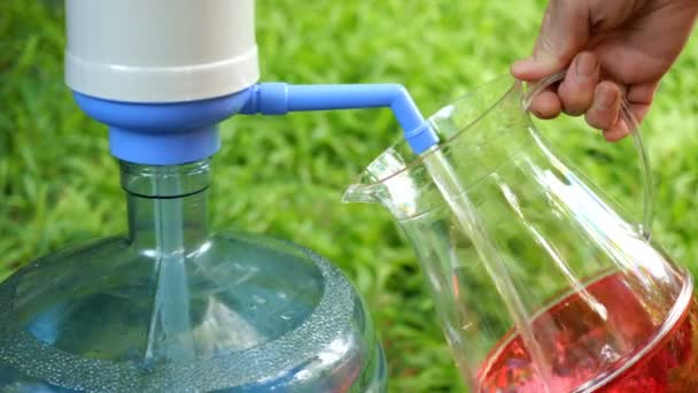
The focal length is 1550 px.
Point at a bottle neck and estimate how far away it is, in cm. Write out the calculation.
Position in the image: (167, 206)
Opposite edges: (154, 166), (183, 254)
Span in pixels = √((183 − 154)² + (254 − 166)²) = 93 px
Actual span ≈ 6.0 cm
Distance from the camera = focal length × actual span / span in pixels = 1550 × 6.0 / 93 = 100.0 cm
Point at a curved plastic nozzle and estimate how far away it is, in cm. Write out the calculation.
Position in the image: (343, 101)
Opposite edges: (251, 90), (435, 133)
Span in pixels = √((435 − 251)² + (133 − 90)²) = 189 px
Actual span ≈ 11.8 cm
Distance from the camera = focal length × actual span / span in pixels = 1550 × 11.8 / 189 = 96.8 cm
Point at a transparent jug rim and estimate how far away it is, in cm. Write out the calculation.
Position in the image: (454, 135)
Opposite edges: (362, 187), (514, 78)
Span in pixels = √((514 − 362)² + (187 − 78)²) = 187 px
Actual span ≈ 11.5 cm
Distance from the camera = focal length × actual span / span in pixels = 1550 × 11.5 / 187 = 95.3 cm
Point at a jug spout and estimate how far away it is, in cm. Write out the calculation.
Position in the image: (392, 183)
Opposite edges: (346, 190), (427, 179)
Span in pixels = √((427 − 346)² + (190 − 179)²) = 82 px
Actual span ≈ 5.1 cm
Distance from the camera = focal length × actual span / span in pixels = 1550 × 5.1 / 82 = 96.4 cm
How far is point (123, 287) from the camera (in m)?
0.996
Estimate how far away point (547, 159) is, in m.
0.999
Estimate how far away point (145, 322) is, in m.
0.979
